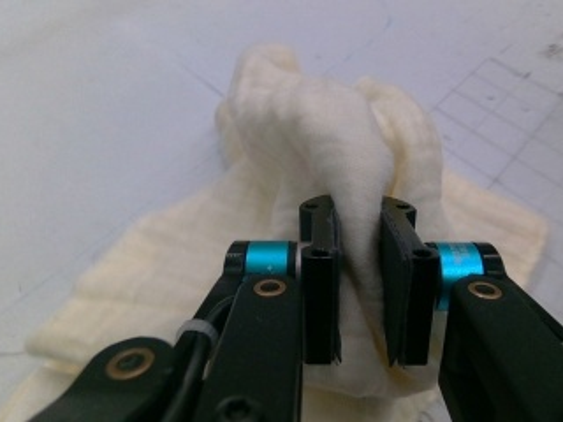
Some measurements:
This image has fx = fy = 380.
depth of pixel (143,238):
172 mm
more distant: the cloth @ (312,113) or pixel (111,167):
pixel (111,167)
pixel (85,238) camera distance:
175 mm
est. distance pixel (109,322) to the cloth @ (312,113):
104 mm
3D distance between pixel (41,150) and pixel (85,238):
61 mm
farther one between pixel (539,106) and pixel (109,322):
pixel (539,106)
distance pixel (85,120) to pixel (539,106):
253 mm
